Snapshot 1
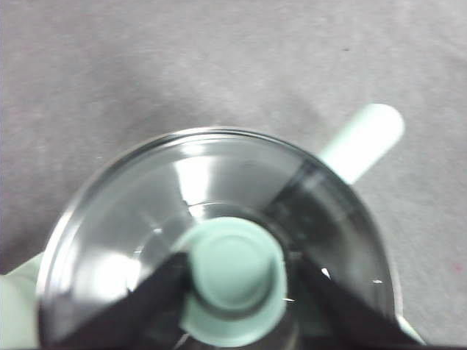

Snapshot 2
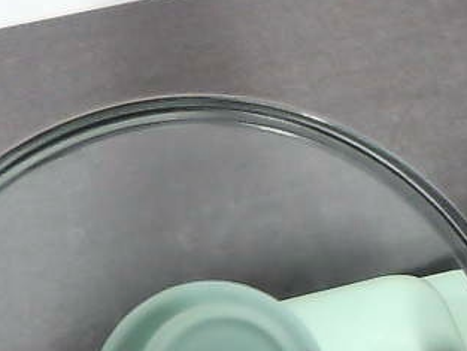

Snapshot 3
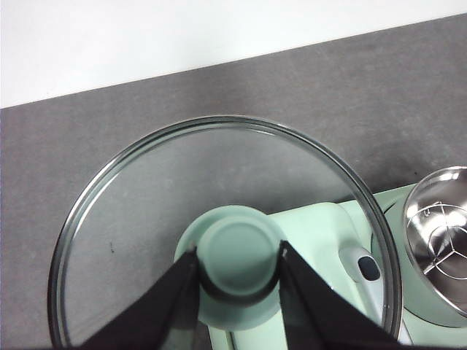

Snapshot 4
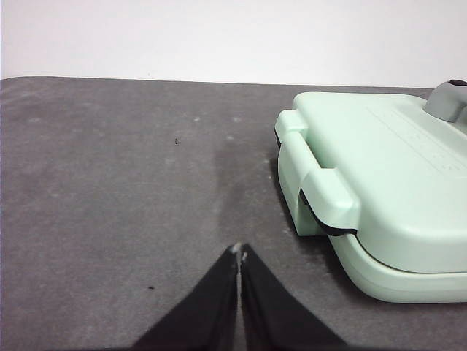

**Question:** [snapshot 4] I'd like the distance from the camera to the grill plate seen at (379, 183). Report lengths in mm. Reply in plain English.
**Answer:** 232 mm, roughly.

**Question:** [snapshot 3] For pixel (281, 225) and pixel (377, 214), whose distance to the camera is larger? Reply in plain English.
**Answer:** Farther: pixel (281, 225)

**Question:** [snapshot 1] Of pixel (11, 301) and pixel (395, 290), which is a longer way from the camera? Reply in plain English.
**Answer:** Probably pixel (11, 301).

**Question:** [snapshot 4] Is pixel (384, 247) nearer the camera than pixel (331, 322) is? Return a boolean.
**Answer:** True

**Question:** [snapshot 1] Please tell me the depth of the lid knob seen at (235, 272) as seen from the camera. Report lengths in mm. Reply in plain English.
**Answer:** 110 mm, roughly.

